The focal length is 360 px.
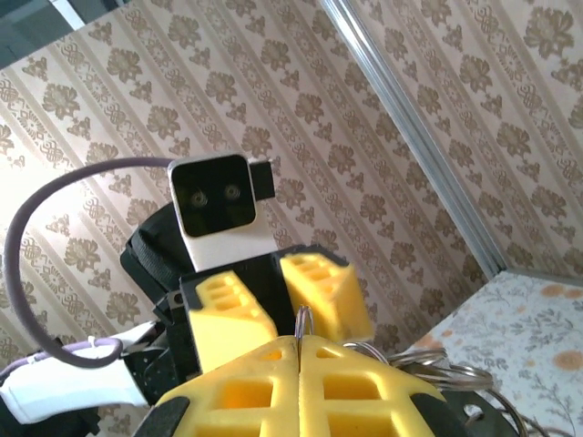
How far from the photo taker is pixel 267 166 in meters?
0.206

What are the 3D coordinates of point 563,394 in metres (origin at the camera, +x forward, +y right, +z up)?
(0.490, 0.375, -0.246)

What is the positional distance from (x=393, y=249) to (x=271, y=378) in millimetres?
808

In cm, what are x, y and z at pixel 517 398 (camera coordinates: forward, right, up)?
(52.4, 33.3, -26.8)

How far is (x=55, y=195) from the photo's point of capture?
2.284 ft

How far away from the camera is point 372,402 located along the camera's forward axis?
0.061 m

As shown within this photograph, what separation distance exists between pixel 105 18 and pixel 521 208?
920 millimetres

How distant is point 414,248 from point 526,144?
334mm

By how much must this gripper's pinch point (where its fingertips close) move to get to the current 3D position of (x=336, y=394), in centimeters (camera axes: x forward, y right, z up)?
(-2.1, 0.7, 0.0)

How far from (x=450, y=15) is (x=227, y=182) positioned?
0.584 m

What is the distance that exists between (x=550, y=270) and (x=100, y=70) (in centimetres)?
101.9

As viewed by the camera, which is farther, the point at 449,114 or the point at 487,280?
the point at 487,280

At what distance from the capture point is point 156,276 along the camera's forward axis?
0.858 ft

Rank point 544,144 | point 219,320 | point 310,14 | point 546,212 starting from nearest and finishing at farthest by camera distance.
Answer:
point 219,320 → point 544,144 → point 546,212 → point 310,14

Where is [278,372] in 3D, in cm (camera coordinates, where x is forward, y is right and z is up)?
(7.1, -0.3, -3.1)

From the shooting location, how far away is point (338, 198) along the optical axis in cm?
81.3

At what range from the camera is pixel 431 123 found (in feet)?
2.592

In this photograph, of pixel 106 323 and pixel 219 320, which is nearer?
pixel 219 320

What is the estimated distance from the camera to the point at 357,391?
72mm

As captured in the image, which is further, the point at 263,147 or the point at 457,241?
the point at 457,241

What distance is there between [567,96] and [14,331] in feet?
3.391

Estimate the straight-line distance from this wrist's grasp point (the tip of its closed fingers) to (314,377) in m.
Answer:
0.025

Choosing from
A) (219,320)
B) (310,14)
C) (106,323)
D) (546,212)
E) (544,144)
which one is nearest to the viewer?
(219,320)

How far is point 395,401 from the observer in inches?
2.39

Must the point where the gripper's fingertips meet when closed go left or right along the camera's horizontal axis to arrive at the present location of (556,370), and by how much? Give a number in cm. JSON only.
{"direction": "right", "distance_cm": 39.2}

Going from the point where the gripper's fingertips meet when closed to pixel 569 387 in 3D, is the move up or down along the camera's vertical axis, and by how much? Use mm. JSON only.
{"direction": "down", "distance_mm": 202}

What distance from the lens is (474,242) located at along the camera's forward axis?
2.830ft
